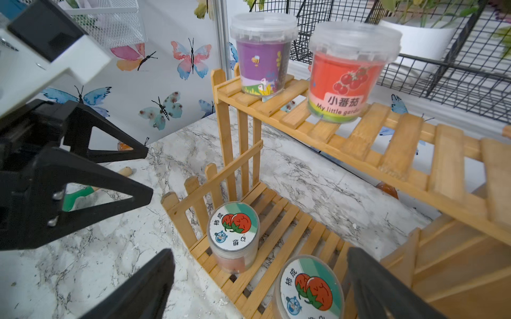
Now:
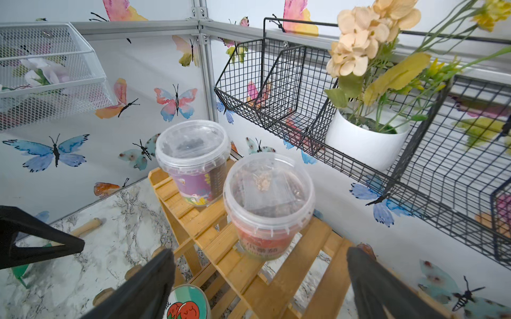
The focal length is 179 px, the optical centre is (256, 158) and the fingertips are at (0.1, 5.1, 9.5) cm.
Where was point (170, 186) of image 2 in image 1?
[234, 85]
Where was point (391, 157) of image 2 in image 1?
[442, 50]
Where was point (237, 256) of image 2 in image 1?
[311, 125]
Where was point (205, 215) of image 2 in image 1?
[272, 102]
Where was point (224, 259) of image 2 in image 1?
[301, 125]
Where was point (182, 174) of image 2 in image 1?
[262, 43]
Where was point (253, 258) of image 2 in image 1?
[328, 123]
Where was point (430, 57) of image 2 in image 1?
out of view
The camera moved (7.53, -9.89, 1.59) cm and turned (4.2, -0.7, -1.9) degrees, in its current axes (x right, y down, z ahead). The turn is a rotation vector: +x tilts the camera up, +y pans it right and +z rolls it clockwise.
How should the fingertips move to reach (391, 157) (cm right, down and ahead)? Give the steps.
Match in image 1: (442, 50)
Lens distortion: small, but non-square pixels can throw off triangulation
Depth ~ 23.0 cm
Right of the camera = (x - centre x) * depth / focal length = (391 - 256) * 23.0 / 179 = 17.3 cm
Down from the camera = (y - centre y) * depth / focal length = (157 - 158) * 23.0 / 179 = -0.1 cm
Offset = (right, down, depth) - fingertips = (17.3, -0.1, 23.0) - (0.1, 5.1, 9.5) = (17.2, -5.2, 13.5) cm
Would the fingertips close on that exact spot? no
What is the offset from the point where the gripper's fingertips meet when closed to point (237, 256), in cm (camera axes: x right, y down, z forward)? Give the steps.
Match in image 1: (311, 125)
Lens distortion: small, but non-square pixels can throw off triangulation
Depth ~ 16.0 cm
Right of the camera ~ -1.7 cm
Down from the camera ~ 8.2 cm
Offset = (right, down, depth) - fingertips = (-1.7, 8.2, 16.0) - (0.1, 5.1, 9.5) = (-1.8, 3.1, 6.5) cm
Would the fingertips close on that exact spot? no
